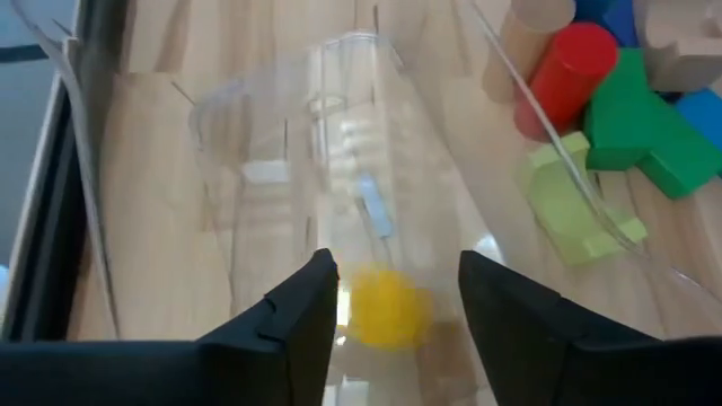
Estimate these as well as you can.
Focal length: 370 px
<question>How far in front of the end effector tip, along its axis, is the small yellow block at column 584, row 243 in centimetres? Number only.</question>
<answer>6.2</answer>
<question>Is the red cylinder higher or lower than the gripper's aim point in the wrist camera, and by what distance in centimetres? Number only. Positive means up.</question>
<answer>6.0</answer>
<question>Which way to the red cylinder from the tool tip, left or right?</question>
<answer>right</answer>
<question>Relative to the gripper, how far over to the left or right is the small yellow block at column 584, row 243 in centimetres? Number only. Positive means left.</question>
<answer>-9.6</answer>
